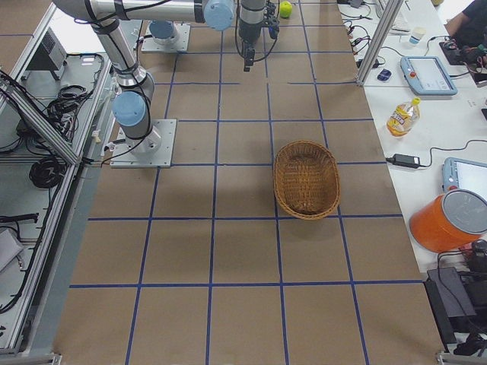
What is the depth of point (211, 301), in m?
0.923
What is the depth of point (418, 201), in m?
1.180
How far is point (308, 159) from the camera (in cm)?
117.3
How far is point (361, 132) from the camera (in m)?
1.258
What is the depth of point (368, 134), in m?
1.258
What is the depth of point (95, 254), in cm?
100.1
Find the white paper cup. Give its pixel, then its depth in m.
(419, 33), 1.641 m
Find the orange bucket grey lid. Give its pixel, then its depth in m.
(453, 220), 0.917 m
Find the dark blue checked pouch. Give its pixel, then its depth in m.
(385, 74), 1.522 m
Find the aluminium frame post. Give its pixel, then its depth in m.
(389, 17), 1.106 m
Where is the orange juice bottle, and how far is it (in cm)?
(405, 117), 126.0 cm
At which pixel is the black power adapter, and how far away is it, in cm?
(405, 160), 125.3 cm
